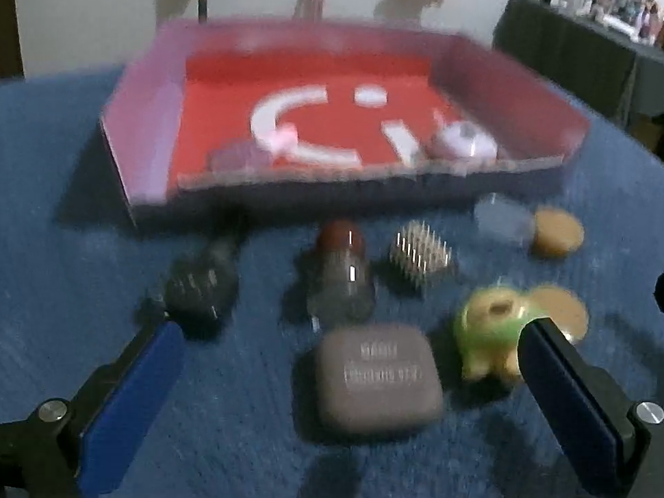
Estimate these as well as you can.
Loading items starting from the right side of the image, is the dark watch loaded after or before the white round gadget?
after
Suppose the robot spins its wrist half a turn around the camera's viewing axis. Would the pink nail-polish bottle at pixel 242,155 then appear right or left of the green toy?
right
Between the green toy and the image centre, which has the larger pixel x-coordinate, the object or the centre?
the object
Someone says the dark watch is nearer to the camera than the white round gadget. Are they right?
yes
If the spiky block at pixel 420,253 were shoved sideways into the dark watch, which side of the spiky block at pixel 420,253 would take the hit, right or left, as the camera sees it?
left
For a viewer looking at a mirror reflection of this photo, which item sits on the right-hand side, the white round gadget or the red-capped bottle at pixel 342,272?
the red-capped bottle
